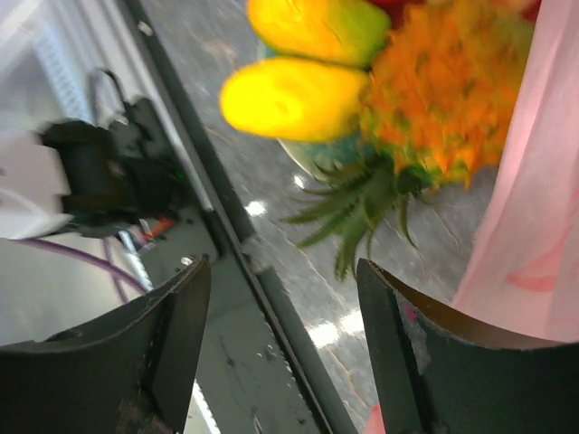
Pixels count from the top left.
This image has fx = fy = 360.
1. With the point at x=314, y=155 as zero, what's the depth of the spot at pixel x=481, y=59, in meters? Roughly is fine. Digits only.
-0.13
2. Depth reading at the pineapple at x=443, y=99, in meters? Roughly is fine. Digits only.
0.19
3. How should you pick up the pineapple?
Grip it gently around its body rather than pulling on the leaves.
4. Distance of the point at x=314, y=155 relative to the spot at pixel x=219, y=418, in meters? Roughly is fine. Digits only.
0.31
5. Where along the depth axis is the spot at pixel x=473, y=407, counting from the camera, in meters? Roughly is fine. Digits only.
0.06
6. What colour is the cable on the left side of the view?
The cable is purple.
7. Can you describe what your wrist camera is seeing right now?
Two black gripper fingers reach in from the bottom of the view, over a grey surface with a dark strip running across it. Beyond them are a pineapple with green leaves and some yellow mango-like fruit, with a pink sheet-like item on the right. On the left there is some blurry black and white equipment with a purple cable.
